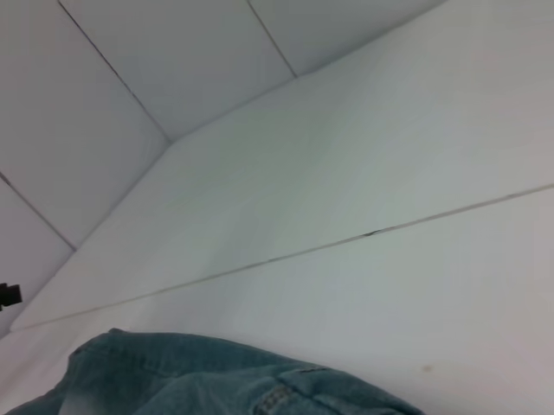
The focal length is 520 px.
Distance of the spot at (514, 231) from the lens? Around 347 millimetres
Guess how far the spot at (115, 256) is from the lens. Around 857 millimetres
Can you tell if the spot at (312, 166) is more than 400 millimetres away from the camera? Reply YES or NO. YES
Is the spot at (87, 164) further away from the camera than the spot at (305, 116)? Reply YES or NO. YES
